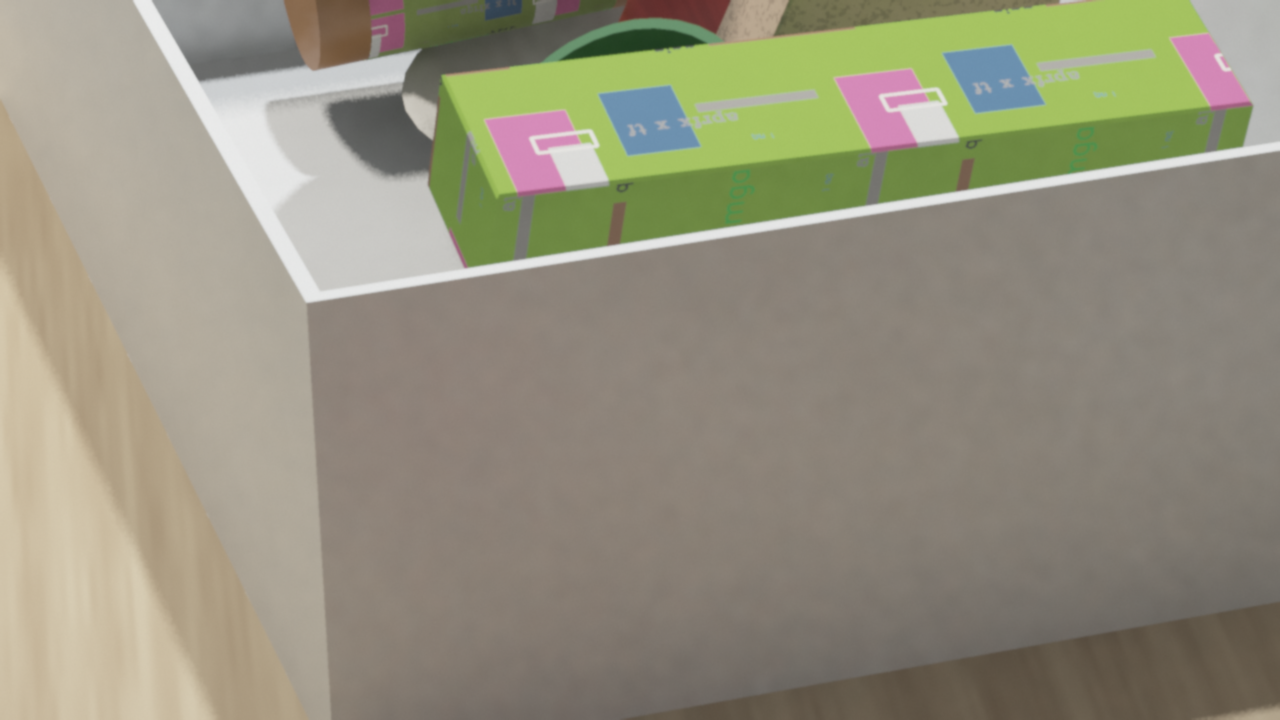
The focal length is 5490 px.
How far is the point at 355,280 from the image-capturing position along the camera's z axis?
1.481 meters

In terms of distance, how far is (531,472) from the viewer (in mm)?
1242

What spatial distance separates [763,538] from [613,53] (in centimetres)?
15.8

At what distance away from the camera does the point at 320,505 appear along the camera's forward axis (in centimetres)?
123.0

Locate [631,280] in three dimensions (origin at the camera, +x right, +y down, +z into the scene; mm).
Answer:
(-2, -18, 1228)

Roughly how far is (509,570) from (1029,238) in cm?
14.1

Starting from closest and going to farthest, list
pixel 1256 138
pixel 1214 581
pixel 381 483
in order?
pixel 381 483 → pixel 1214 581 → pixel 1256 138

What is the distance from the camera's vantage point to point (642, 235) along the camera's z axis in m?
1.273

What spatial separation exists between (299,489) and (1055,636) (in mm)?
188

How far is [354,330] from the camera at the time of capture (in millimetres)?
1213

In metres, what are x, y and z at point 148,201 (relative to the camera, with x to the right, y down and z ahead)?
(-0.124, -0.040, 1.383)

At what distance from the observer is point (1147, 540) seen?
130.0cm

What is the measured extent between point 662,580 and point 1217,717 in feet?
0.435

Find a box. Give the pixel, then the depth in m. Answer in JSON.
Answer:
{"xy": [820, 123], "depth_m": 1.283}

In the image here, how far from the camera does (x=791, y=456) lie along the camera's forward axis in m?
1.261

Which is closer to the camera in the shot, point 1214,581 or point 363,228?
point 1214,581

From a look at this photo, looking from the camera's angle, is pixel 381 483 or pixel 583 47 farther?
pixel 583 47

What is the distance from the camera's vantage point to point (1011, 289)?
1.259 metres
